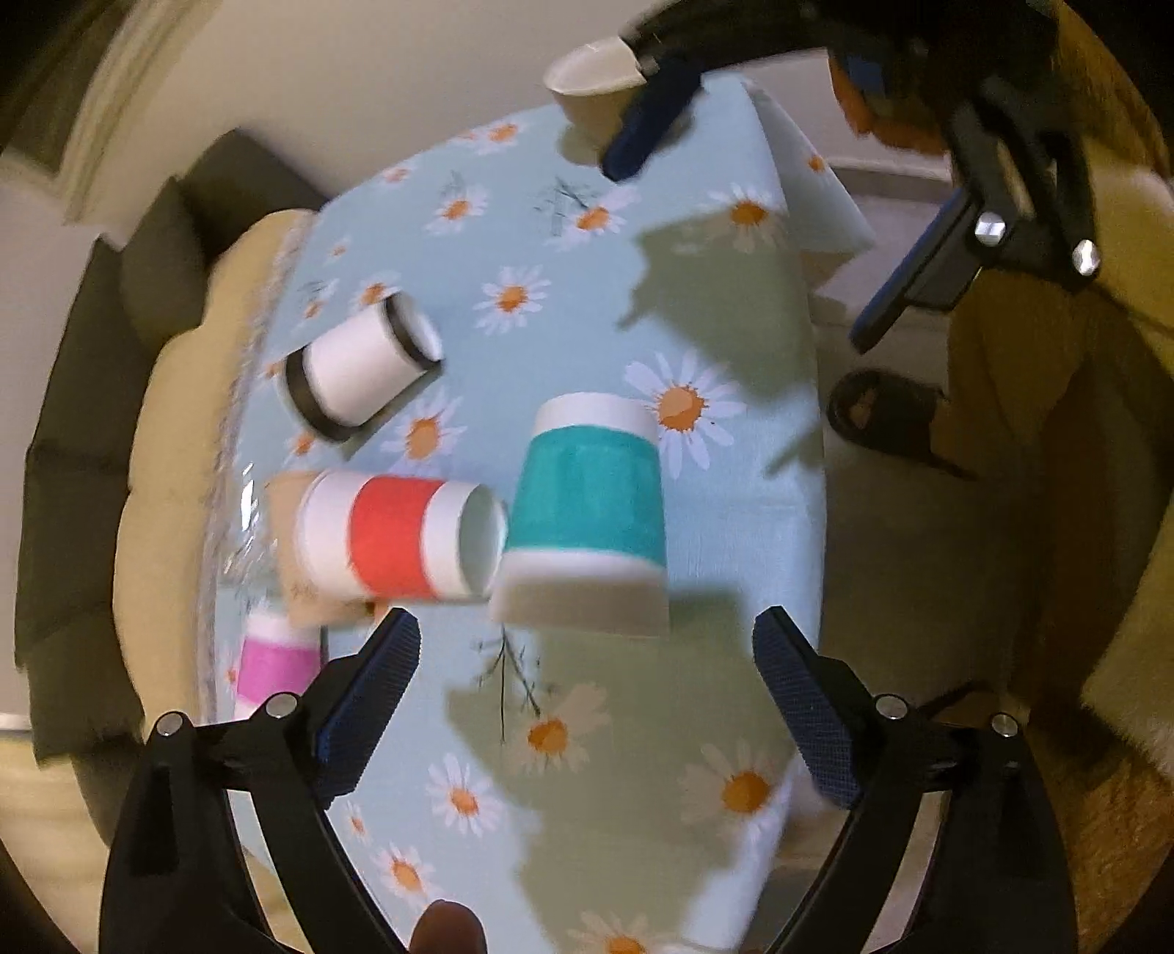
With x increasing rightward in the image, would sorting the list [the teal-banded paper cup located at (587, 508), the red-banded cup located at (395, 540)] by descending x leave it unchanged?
yes

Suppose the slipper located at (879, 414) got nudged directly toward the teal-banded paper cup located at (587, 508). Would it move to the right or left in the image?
left

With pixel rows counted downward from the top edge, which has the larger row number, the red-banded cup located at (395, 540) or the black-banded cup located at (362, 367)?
the red-banded cup

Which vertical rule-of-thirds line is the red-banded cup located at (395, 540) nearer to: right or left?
left

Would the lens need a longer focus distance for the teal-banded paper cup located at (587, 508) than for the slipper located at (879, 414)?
no

